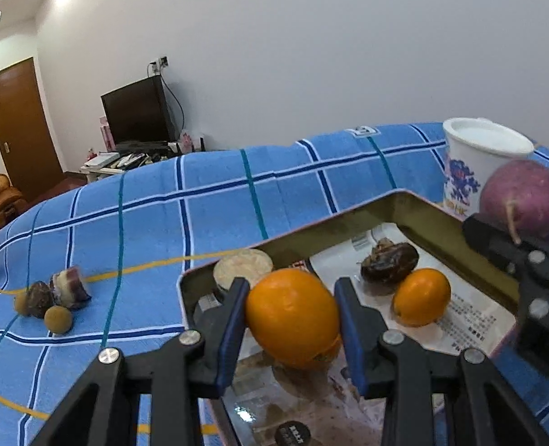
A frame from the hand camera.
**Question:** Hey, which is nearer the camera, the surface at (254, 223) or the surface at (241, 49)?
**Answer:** surface at (254, 223)

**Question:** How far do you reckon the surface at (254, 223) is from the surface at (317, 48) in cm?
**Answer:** 109.1

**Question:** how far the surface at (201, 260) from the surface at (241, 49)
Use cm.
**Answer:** 131.7

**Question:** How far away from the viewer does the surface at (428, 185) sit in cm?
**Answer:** 28.8

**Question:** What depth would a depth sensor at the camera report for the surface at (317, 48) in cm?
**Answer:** 103.0

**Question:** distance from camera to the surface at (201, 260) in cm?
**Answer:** 25.0

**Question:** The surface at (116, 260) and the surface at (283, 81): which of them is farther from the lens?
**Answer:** surface at (283, 81)

